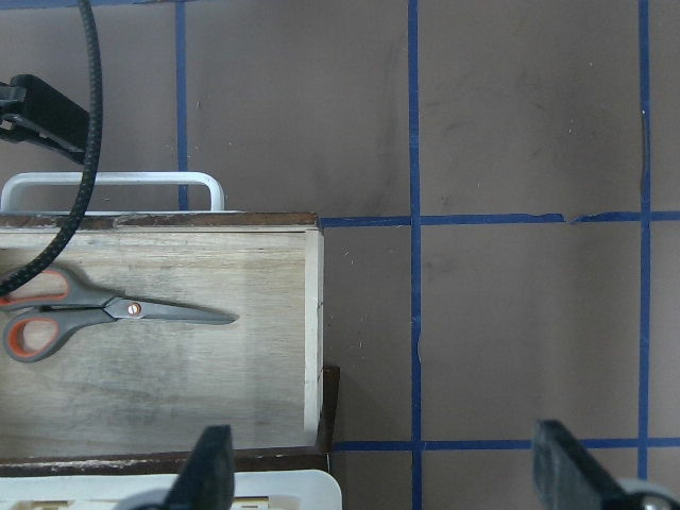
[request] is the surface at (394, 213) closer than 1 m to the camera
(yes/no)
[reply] Yes
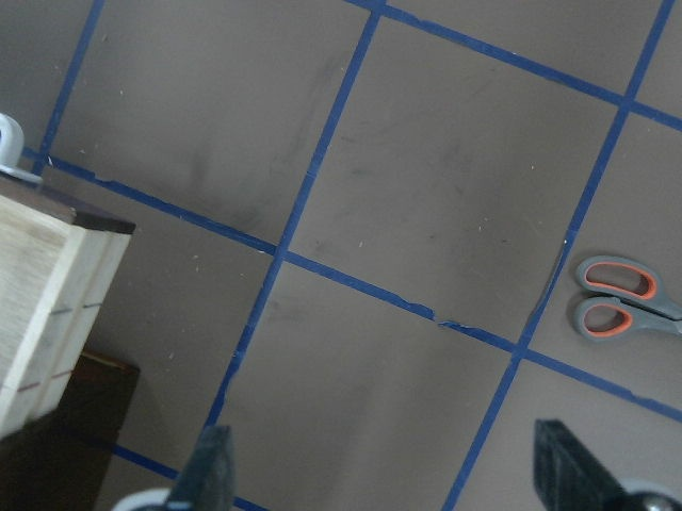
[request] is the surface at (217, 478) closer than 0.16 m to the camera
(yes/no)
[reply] Yes
